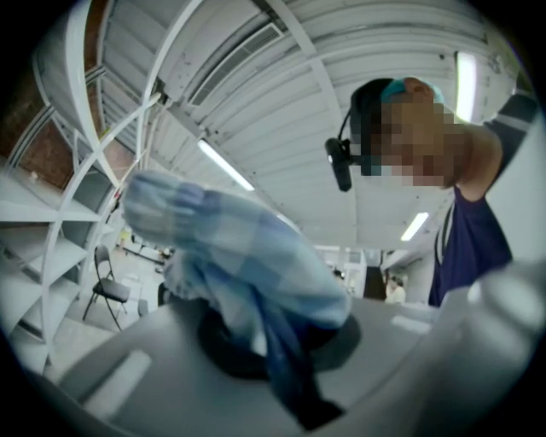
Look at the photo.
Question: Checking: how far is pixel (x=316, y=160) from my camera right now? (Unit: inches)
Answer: 72.2 in or so.

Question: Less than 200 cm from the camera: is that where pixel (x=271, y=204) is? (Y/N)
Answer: N

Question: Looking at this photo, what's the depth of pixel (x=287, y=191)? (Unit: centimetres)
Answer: It's about 274.5 cm away.

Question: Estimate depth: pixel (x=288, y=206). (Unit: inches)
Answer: About 128.9 in.

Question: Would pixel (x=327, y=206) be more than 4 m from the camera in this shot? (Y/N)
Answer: N

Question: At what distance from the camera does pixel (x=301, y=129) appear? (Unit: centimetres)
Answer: Its depth is about 144.9 cm.

